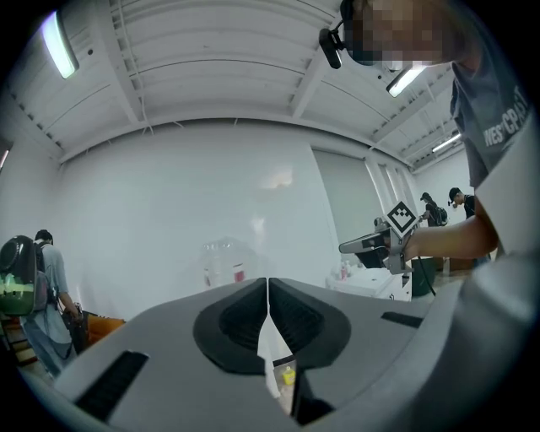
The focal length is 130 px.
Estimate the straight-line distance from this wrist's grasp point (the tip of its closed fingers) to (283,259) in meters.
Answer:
0.937

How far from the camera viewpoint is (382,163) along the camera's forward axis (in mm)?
2211

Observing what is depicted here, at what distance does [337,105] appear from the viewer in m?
1.266

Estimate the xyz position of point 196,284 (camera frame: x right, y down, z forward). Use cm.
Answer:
(-52.7, 49.7, 78.2)

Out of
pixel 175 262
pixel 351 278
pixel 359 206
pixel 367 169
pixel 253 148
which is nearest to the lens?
pixel 175 262

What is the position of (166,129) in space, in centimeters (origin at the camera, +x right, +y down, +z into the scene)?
(-112.5, -95.2, 100.9)

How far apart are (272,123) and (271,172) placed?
780 millimetres

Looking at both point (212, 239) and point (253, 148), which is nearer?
point (212, 239)

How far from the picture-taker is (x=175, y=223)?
2.778 ft

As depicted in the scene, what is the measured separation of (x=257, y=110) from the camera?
1171 mm

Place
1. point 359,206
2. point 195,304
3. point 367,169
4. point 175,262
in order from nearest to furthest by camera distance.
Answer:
point 195,304 < point 175,262 < point 359,206 < point 367,169

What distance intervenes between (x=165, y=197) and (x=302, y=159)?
1.400m

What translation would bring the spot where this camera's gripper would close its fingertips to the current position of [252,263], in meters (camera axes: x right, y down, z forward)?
(-0.133, 0.306, 0.812)

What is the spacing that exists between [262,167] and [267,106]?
832 mm

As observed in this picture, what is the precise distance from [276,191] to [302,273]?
0.759 metres

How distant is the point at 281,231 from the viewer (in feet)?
3.442

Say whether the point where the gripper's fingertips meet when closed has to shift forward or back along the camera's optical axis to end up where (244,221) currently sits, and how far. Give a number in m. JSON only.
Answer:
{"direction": "forward", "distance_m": 0.883}

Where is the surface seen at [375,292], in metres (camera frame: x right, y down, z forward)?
(0.784, 0.563, 0.690)

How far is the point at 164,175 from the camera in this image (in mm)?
904

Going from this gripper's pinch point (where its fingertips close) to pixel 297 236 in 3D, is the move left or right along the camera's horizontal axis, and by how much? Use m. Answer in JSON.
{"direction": "right", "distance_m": 0.235}

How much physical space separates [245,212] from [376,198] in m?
2.239

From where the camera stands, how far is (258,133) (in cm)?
128.8

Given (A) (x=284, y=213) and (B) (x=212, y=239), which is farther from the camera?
(A) (x=284, y=213)

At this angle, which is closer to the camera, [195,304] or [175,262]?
[195,304]

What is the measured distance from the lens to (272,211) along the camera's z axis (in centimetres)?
107.7

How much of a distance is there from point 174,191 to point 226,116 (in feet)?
3.092

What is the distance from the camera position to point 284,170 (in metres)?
1.229
